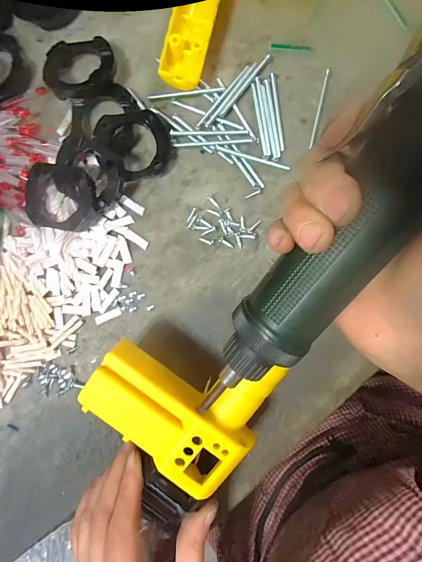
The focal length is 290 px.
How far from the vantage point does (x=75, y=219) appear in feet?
0.73

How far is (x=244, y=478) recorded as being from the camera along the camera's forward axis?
235 millimetres

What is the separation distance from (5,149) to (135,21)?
15.4 cm

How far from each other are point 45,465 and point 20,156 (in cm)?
26.3

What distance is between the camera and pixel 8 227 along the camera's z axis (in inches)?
9.65

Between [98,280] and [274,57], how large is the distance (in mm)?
234

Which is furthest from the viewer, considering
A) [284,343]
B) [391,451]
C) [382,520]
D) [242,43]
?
[391,451]

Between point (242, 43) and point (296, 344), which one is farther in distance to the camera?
point (242, 43)

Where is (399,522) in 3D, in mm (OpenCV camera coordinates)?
(112, 144, 171)

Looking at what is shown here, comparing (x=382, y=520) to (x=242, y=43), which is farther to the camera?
(x=242, y=43)

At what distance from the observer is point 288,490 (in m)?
0.32

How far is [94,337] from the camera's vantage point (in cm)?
24.2

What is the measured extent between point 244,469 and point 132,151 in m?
0.28

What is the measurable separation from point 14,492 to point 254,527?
0.26 metres

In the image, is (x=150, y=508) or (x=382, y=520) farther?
(x=150, y=508)

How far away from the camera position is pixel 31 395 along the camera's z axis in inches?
9.64

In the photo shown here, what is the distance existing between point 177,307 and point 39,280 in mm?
119

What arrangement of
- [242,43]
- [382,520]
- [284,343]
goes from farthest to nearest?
[242,43]
[382,520]
[284,343]

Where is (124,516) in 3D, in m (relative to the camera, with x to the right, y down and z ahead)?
(-0.054, 0.147, 0.179)

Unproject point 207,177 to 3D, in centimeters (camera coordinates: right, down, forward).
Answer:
(-0.3, -8.6, 23.8)

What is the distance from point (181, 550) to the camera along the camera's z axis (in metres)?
0.19

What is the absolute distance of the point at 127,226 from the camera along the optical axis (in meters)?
0.24

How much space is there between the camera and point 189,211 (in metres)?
0.24
